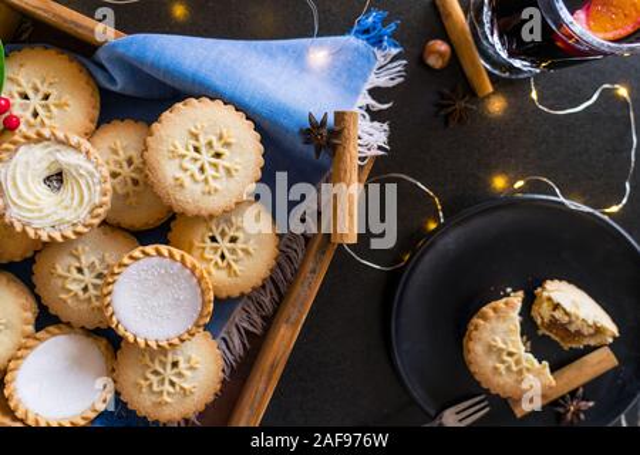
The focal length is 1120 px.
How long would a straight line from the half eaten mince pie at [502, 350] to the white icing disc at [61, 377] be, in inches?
10.9 in
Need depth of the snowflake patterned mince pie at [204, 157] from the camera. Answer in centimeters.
65.9 cm
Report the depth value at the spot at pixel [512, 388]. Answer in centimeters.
72.1 cm
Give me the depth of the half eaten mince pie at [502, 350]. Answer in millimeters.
717 mm
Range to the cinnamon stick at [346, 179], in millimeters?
659 mm
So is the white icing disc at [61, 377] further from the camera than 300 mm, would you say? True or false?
true
